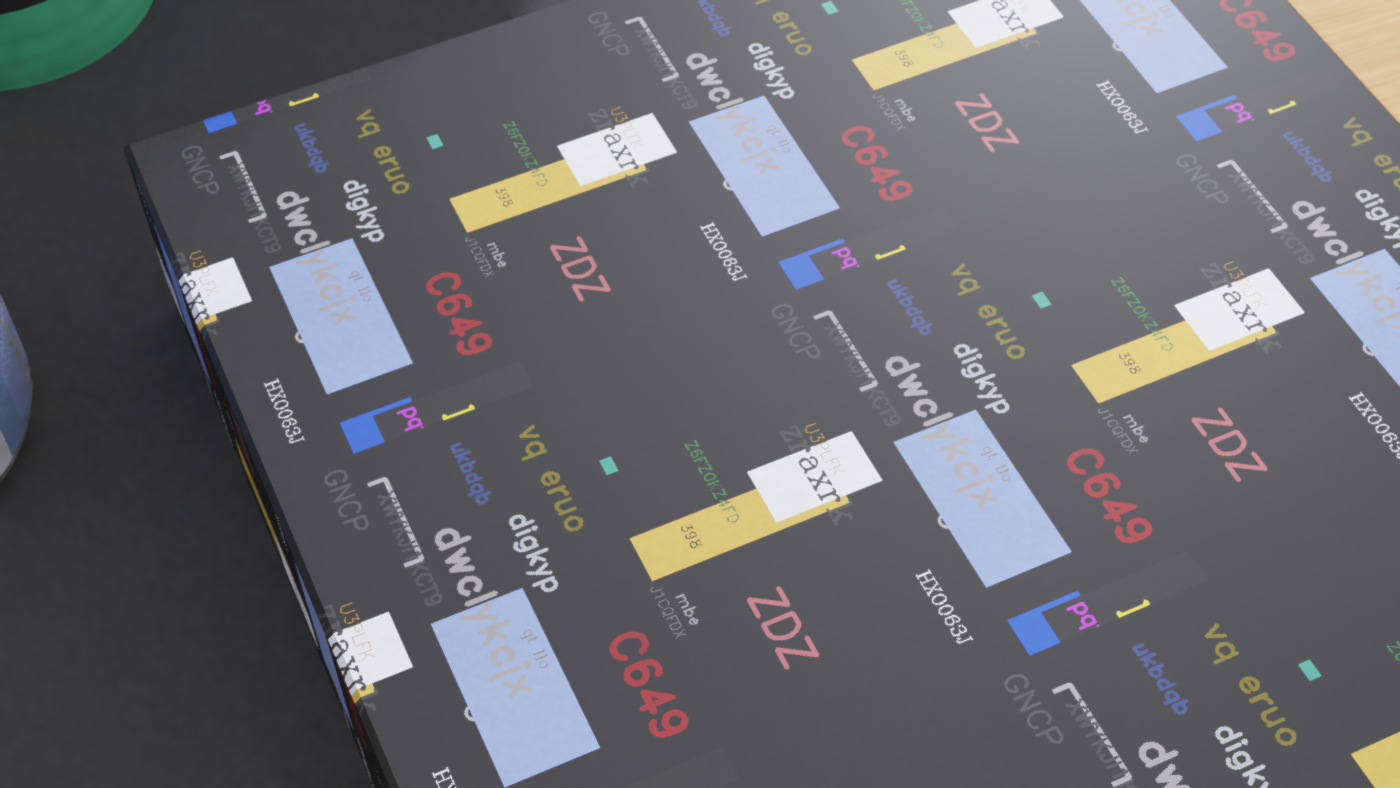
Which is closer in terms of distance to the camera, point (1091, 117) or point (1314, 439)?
point (1314, 439)

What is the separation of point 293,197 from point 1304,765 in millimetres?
140

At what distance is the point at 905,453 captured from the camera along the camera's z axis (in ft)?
0.84

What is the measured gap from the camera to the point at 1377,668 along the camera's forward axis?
0.779ft

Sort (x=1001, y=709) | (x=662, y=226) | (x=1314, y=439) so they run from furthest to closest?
(x=662, y=226) → (x=1314, y=439) → (x=1001, y=709)

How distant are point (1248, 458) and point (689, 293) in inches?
2.70

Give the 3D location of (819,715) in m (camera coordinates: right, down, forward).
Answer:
(0.013, 0.034, 0.236)

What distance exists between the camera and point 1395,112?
48.08 inches

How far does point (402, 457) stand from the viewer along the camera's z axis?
257 millimetres

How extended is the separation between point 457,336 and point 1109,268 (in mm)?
79

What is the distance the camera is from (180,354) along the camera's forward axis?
1.018ft

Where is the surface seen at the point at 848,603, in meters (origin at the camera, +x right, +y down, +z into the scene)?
(0.016, 0.023, 0.244)

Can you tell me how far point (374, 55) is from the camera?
345mm

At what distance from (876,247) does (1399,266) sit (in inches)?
2.49

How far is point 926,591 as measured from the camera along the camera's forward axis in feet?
0.80

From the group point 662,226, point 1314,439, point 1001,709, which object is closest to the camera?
point 1001,709

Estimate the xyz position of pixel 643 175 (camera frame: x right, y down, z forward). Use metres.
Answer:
(-0.007, -0.028, 0.283)

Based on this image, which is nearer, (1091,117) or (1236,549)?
(1236,549)

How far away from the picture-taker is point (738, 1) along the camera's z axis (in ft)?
0.99

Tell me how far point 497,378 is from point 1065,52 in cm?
8.9

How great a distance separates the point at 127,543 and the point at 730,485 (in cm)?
8.7

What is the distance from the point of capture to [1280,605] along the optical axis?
0.796 ft
